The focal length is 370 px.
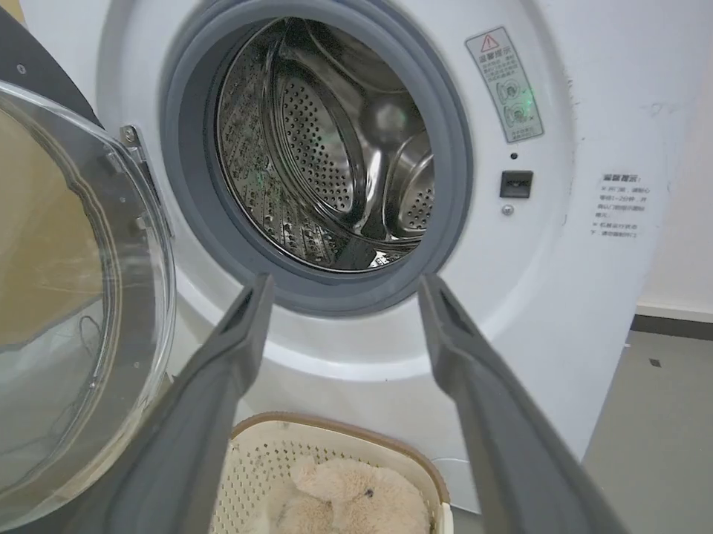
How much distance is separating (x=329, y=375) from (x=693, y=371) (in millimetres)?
738

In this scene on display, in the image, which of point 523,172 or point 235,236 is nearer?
point 523,172

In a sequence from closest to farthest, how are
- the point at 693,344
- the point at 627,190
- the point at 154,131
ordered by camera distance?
the point at 627,190 < the point at 154,131 < the point at 693,344

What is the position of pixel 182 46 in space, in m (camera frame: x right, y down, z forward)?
(-0.166, -0.210, 0.332)

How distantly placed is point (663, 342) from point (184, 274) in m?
0.950

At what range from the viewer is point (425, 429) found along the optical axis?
0.446 m

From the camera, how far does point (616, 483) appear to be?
0.549 m

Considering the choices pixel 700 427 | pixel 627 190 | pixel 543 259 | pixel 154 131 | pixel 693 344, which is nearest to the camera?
pixel 627 190

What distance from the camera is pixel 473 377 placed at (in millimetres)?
77

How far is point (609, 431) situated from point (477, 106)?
2.056 ft

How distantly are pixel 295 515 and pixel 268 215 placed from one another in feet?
1.528

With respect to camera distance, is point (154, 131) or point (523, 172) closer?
point (523, 172)

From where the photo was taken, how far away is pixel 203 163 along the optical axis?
1.434 ft

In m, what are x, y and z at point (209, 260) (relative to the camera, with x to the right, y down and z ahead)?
(-0.193, -0.008, 0.468)

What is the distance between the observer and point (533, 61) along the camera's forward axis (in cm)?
25.0

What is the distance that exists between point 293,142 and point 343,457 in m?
0.548

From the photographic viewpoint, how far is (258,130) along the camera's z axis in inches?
25.96

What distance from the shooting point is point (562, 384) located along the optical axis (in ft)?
1.146

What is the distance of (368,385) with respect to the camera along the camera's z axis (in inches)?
17.44

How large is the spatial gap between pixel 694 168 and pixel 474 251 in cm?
58.8

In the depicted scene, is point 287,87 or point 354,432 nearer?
point 354,432

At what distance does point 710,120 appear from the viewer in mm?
596

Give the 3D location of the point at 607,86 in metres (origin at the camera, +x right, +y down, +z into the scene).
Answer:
(0.157, -0.113, 0.230)
